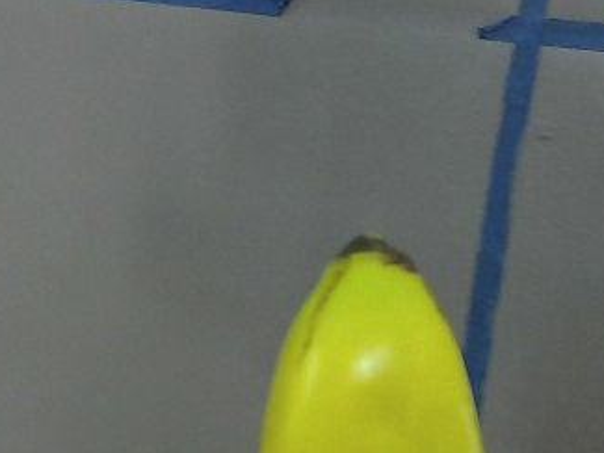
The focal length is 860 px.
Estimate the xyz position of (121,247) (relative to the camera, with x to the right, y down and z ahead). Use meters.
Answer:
(-0.070, 0.008, 0.332)

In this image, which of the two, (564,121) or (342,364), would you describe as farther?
(564,121)

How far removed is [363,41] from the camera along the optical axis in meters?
0.324

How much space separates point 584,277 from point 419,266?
0.057 meters

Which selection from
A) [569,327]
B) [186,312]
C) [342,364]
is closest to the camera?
[342,364]

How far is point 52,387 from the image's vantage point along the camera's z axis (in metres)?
0.331

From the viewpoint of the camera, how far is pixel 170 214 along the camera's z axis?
0.330 meters

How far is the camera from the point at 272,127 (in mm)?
327

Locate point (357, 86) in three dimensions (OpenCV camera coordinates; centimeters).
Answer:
(2.1, -5.2, 32.3)

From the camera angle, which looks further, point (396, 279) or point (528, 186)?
point (528, 186)

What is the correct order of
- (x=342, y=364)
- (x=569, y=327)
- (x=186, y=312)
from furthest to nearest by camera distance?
(x=186, y=312)
(x=569, y=327)
(x=342, y=364)

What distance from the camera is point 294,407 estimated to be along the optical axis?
0.422 ft

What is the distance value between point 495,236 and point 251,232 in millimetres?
89

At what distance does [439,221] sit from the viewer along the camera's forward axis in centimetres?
31.3

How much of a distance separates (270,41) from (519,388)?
0.517 feet

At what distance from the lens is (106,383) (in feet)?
1.074

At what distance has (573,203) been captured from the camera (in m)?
0.306

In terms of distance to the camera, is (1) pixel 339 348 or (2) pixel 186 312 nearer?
(1) pixel 339 348

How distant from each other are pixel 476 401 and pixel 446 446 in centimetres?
18.4

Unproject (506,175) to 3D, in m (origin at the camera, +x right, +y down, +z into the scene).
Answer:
(0.073, -0.018, 0.310)

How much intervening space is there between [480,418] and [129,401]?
0.131m

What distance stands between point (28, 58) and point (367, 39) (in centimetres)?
13.6

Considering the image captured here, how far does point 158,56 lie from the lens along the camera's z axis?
337mm
